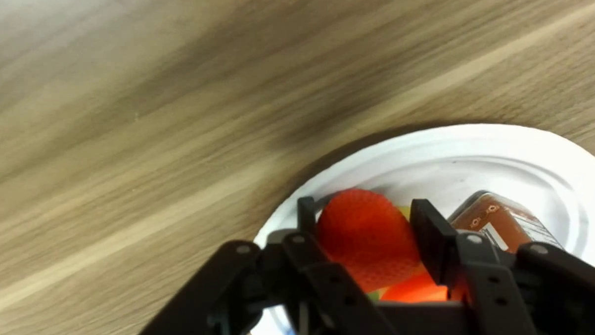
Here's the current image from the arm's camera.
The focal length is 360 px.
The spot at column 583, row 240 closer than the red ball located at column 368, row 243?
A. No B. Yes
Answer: A
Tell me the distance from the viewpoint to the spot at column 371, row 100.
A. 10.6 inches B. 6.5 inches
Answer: B
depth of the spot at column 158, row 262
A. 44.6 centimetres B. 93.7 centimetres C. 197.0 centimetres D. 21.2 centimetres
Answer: D
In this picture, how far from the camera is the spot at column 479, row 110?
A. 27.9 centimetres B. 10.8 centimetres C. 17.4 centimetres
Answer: C
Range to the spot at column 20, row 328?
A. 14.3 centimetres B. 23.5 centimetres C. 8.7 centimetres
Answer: B
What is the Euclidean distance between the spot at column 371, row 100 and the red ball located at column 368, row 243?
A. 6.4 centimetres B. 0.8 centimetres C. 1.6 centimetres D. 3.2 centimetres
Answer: A
